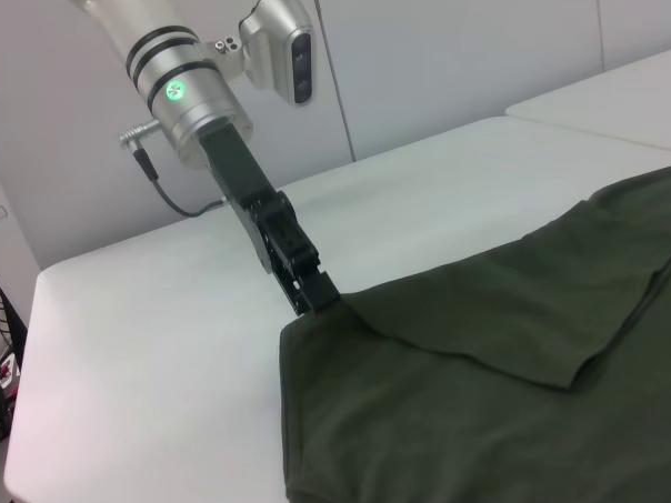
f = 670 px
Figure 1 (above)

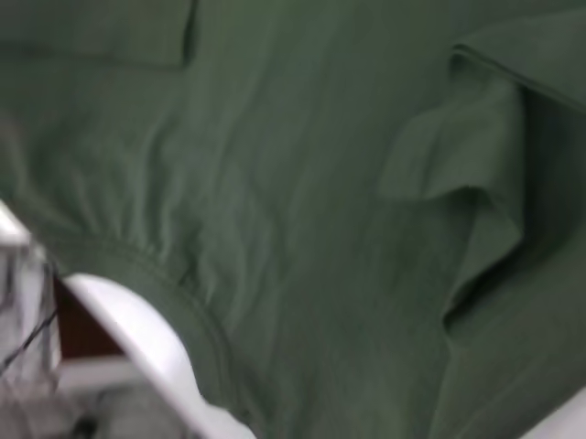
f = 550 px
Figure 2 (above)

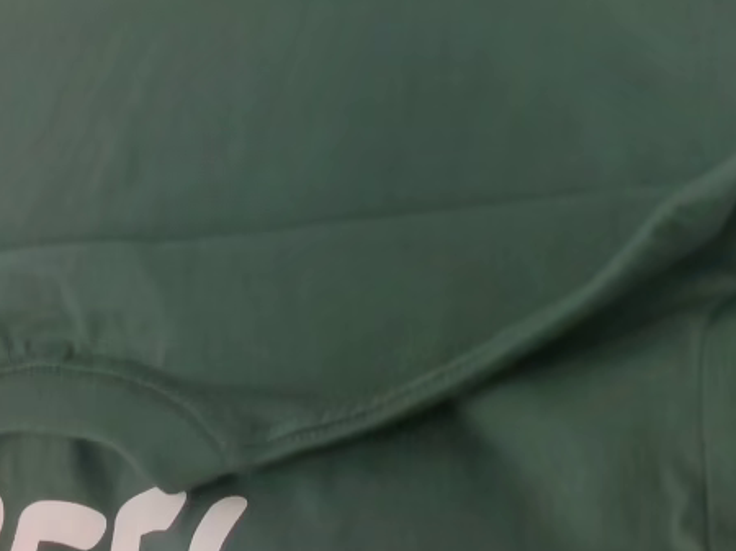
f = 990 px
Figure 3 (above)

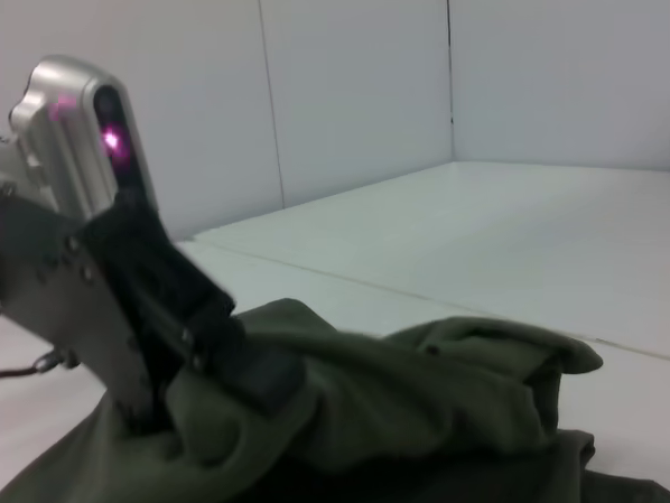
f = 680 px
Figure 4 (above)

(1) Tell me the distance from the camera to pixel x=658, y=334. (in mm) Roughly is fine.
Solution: Around 498mm
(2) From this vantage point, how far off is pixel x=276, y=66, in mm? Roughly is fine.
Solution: Around 1006mm
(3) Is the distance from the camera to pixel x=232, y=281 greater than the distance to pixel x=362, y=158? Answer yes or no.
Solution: No
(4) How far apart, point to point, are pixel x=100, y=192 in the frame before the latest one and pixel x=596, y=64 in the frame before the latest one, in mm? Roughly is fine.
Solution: Around 195mm
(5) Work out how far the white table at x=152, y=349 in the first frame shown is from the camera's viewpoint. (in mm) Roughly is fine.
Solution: Around 507mm
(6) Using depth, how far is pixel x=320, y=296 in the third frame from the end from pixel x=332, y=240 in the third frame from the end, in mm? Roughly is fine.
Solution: Around 28mm
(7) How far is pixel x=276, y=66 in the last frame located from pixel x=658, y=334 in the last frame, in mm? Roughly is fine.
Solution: Around 688mm
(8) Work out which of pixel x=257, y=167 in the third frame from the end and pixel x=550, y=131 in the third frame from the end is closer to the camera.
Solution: Pixel x=550, y=131 in the third frame from the end
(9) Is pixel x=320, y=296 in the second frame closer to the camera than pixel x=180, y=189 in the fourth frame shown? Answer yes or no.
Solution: Yes
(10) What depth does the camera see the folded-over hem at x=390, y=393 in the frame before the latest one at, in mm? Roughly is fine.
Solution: Around 277mm
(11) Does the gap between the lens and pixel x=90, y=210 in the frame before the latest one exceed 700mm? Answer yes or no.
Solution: No
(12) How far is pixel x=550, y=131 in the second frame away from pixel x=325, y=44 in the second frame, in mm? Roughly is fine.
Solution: Around 121mm
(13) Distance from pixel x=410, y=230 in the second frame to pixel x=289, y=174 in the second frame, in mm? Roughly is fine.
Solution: Around 73mm
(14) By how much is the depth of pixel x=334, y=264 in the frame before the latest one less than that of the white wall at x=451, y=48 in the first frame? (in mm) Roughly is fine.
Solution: 552mm
